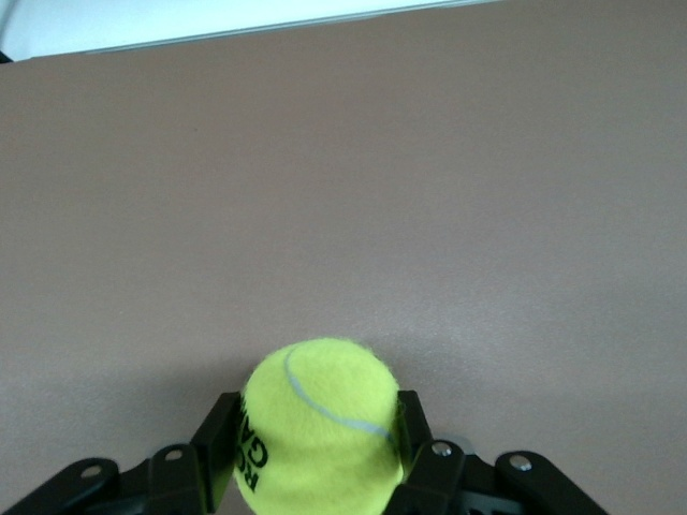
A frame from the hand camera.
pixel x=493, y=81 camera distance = 22.8 centimeters
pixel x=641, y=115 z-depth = 22.0 centimeters
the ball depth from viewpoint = 13.4 centimeters
